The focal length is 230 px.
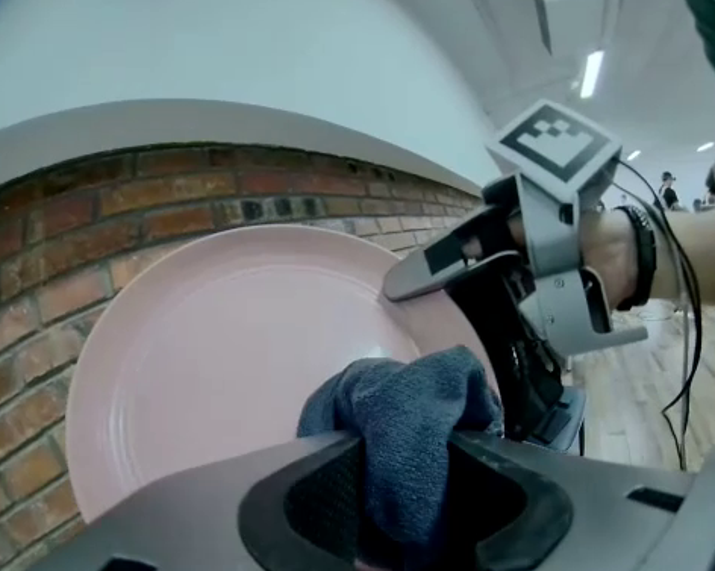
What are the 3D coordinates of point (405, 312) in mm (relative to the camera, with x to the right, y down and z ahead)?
(39, 22, 184)

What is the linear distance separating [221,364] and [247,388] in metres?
0.027

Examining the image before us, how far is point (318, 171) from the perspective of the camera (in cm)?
54.6

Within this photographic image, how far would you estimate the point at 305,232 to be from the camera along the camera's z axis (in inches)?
7.45

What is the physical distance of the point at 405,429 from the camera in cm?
7.9

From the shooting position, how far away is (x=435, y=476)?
7.0 cm

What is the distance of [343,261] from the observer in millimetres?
198

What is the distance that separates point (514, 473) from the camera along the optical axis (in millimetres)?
47

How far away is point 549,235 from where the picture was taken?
0.094 metres

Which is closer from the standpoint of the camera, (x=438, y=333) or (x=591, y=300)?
(x=591, y=300)

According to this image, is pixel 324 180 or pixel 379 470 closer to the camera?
pixel 379 470

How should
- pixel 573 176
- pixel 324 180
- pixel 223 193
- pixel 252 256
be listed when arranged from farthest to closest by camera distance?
pixel 324 180
pixel 223 193
pixel 252 256
pixel 573 176

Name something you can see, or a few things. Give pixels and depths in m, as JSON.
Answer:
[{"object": "pink plate", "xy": [212, 376], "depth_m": 0.151}, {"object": "bunched blue cloth", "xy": [415, 406], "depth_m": 0.082}]

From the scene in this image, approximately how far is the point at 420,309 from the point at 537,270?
9.2cm

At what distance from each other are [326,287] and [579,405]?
1.112 m

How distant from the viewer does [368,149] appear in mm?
529

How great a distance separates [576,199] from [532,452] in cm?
12.2

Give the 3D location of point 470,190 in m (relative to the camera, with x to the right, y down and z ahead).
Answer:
(0.610, -0.555, 1.159)
